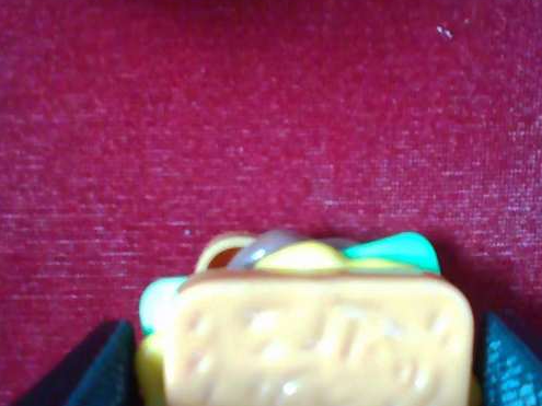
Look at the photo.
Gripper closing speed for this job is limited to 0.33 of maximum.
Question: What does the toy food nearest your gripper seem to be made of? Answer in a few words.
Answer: Smooth, shiny molded plastic

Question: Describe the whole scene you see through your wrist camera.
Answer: A toy sandwich with a light tan bread slice and colorful fillings sits at the bottom of the view, between the dark gripper fingertips. Behind it is a deep red, fabric-like surface that is otherwise mostly bare.

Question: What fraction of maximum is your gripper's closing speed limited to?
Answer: My gripper's closing speed is limited to 0.33 of maximum.

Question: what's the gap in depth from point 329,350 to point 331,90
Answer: Depth difference is 2.8 cm.

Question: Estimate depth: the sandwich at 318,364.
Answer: Estimated at 9.9 cm.

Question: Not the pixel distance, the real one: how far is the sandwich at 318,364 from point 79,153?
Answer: About 6.6 cm, straight-line.

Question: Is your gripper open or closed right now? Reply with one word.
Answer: Open

